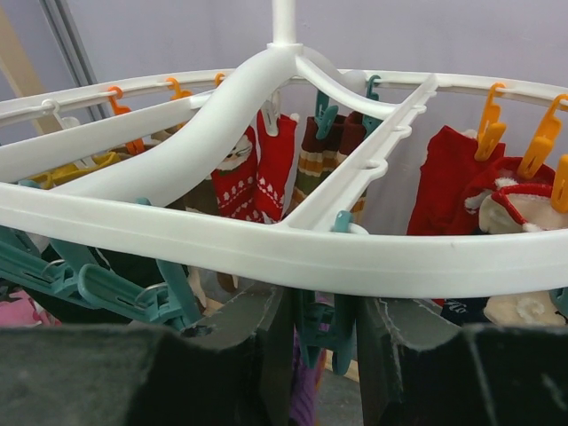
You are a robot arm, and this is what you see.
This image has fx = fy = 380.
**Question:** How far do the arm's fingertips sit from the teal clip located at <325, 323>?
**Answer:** 3.4 centimetres

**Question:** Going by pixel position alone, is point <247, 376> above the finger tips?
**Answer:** no

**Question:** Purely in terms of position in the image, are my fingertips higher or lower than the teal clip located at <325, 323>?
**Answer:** higher

